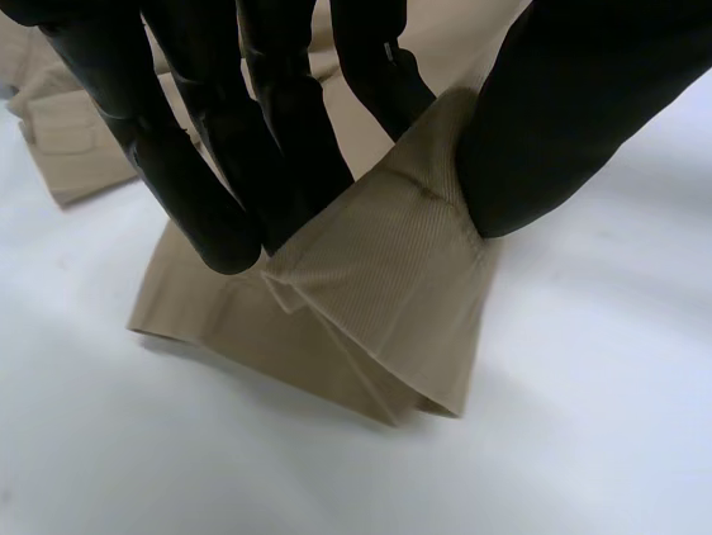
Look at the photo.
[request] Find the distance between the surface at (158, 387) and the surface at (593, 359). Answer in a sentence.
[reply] The estimated distance from the surface at (593, 359) to the surface at (158, 387) is 19.6 cm.
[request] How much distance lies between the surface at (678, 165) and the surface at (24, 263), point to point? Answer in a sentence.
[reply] The real-world distance between the surface at (678, 165) and the surface at (24, 263) is approximately 35.8 cm.
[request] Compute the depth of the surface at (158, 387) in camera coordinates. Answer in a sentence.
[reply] The estimated depth of the surface at (158, 387) from the camera is 23.5 cm.
